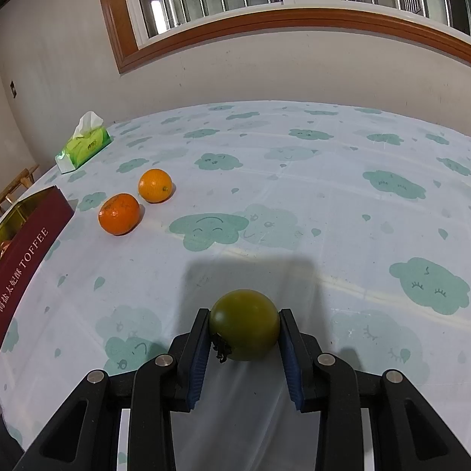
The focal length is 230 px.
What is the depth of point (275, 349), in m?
0.118
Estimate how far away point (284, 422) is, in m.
0.091
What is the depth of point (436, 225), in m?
0.154
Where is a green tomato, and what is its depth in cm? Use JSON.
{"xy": [245, 318], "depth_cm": 9.9}
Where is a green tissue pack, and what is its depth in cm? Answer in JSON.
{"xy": [89, 137], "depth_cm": 41.9}
